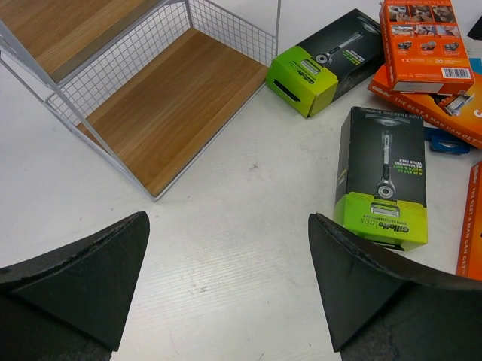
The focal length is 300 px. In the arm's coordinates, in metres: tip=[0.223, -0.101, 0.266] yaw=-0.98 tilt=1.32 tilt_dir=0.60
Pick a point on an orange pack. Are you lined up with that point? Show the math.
Orange pack: pixel (425, 56)
Going straight down, the gripper lands at: (245, 280)
Error right in the image ≈ 0.253 m
Error up in the image ≈ 0.287 m
Image right, in the arm's axes = (cos(yaw), sin(yaw)) = (cos(-0.98), sin(-0.98)) = (0.557, -0.830)
Image up, in the arm's axes = (-sin(yaw), cos(yaw)) = (0.830, 0.557)
Move = error right · image right + error up · image up = 0.253 · (0.557, -0.830) + 0.287 · (0.830, 0.557) = (0.379, -0.050) m
New position = tip + move = (0.223, -0.101) + (0.379, -0.050) = (0.602, -0.151) m
Length of the move = √(0.379² + (-0.050)²) = 0.382 m
Lined up (within 0.02 m)? 0.382 ≥ 0.02, so no
